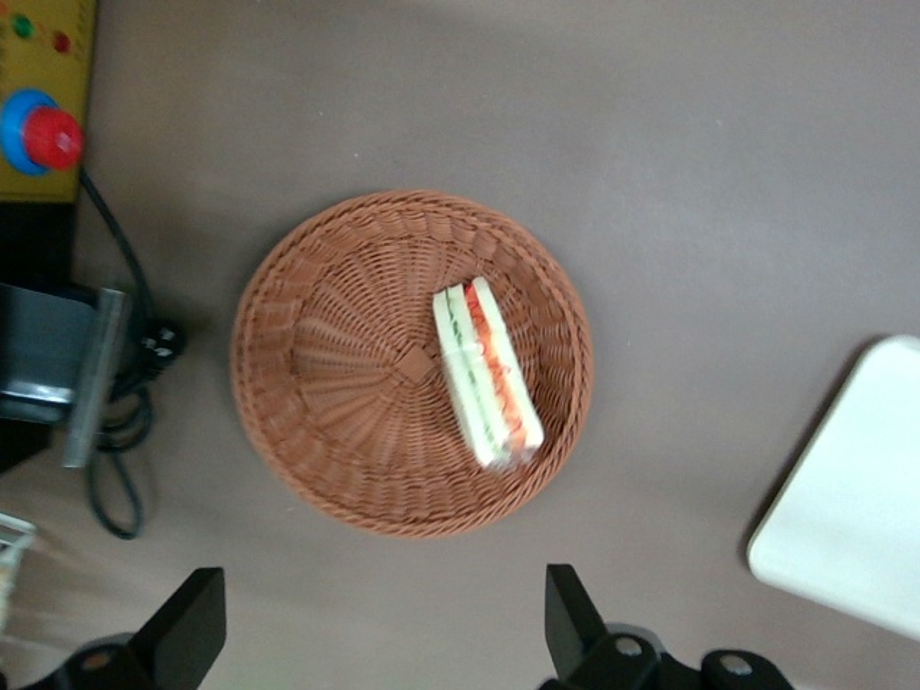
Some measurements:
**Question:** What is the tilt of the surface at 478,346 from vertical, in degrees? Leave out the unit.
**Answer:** 50

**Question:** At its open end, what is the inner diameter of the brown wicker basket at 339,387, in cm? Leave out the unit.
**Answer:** 27.2

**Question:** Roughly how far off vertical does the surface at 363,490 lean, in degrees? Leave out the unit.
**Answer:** 35

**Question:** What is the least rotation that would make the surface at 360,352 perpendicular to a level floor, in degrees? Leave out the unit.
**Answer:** 86

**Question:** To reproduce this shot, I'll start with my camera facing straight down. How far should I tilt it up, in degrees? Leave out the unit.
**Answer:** 14

